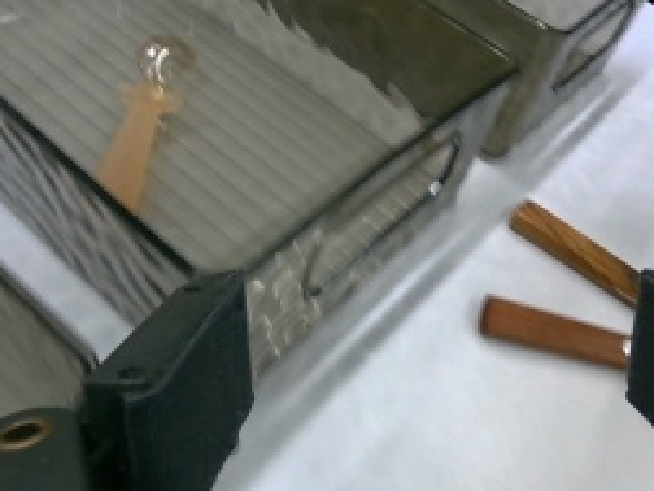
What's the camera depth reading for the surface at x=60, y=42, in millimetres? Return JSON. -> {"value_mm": 297}
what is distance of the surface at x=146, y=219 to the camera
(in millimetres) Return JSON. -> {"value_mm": 236}
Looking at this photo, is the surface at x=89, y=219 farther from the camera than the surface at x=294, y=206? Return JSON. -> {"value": false}
